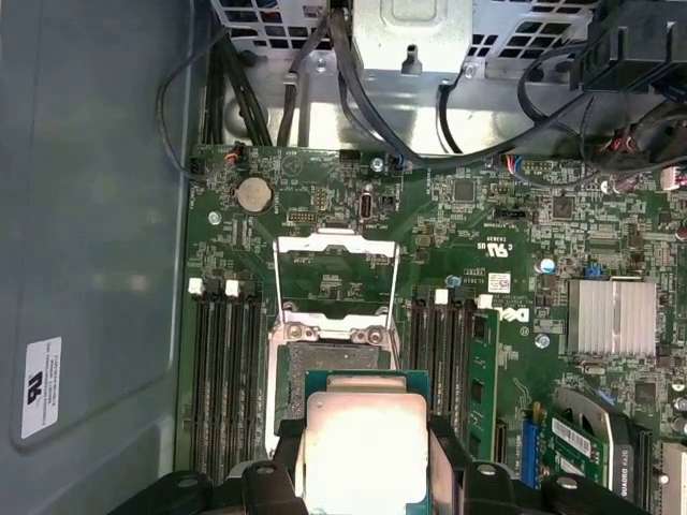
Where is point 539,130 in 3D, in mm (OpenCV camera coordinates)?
(110, -73, 235)

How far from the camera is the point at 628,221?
0.814ft

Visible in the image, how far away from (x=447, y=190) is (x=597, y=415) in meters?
0.137

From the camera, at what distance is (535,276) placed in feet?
0.813

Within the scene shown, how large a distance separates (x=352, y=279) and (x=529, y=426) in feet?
0.423

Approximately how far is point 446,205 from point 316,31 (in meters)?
0.123

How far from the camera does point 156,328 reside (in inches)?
8.80

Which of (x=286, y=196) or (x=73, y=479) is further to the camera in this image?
(x=286, y=196)

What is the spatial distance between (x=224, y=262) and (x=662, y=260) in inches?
10.11

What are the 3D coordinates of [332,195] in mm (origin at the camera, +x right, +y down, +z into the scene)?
(-5, -39, 251)

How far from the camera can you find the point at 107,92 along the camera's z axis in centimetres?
17.1

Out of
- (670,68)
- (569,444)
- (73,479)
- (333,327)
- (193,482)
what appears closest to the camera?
(193,482)

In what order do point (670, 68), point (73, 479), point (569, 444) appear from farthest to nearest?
point (569, 444) → point (670, 68) → point (73, 479)

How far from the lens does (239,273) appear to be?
0.821 ft

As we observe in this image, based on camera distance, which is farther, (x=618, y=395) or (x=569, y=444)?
(x=618, y=395)

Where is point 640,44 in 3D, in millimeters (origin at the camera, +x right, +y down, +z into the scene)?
(125, -91, 176)

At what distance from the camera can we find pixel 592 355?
244 millimetres

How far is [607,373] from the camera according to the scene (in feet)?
0.804

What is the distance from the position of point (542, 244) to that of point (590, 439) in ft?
0.359

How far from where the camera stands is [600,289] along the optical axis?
234mm

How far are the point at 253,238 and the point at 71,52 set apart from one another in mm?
127

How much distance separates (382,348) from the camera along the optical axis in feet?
0.804

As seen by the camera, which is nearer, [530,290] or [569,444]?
[569,444]
